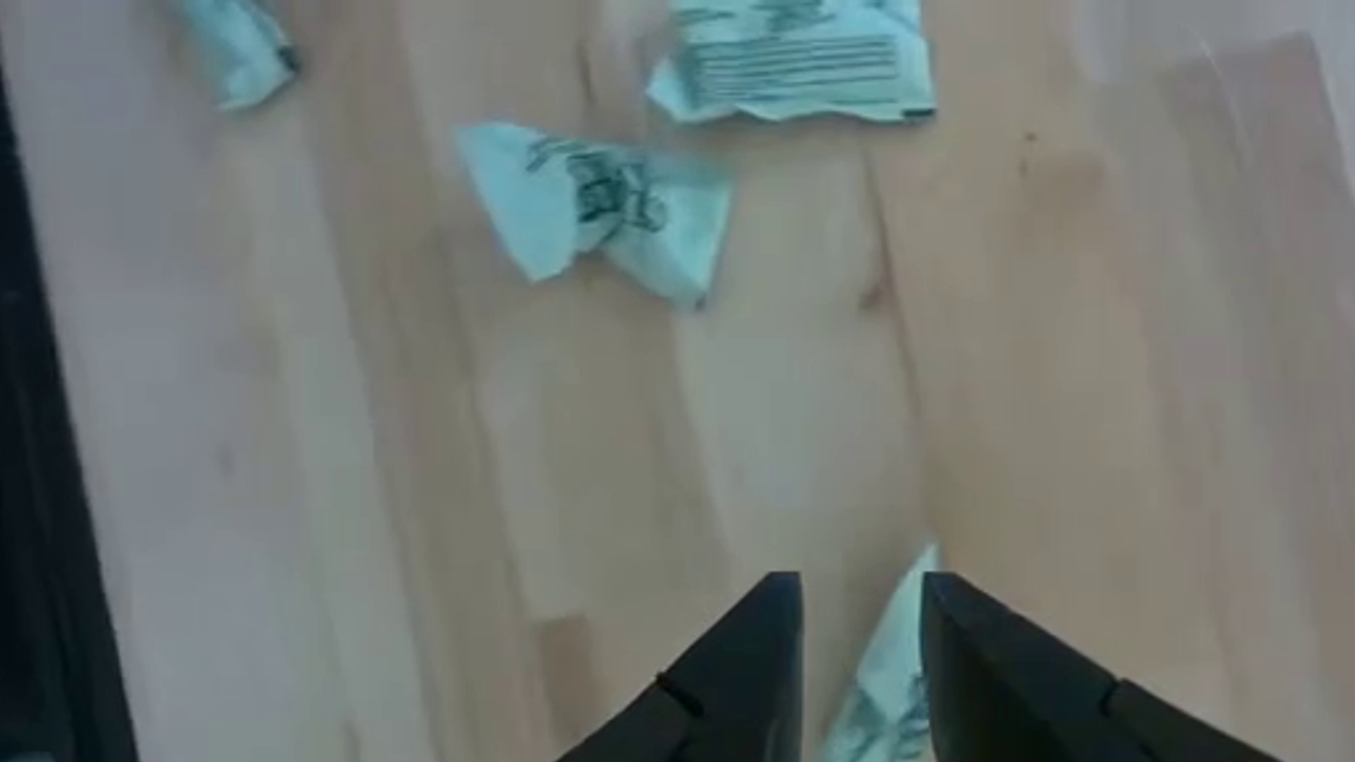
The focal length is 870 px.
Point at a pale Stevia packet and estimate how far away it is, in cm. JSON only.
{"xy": [776, 62], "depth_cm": 16.7}
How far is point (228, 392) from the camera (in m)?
0.189
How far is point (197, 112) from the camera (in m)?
0.190
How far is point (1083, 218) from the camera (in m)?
0.167
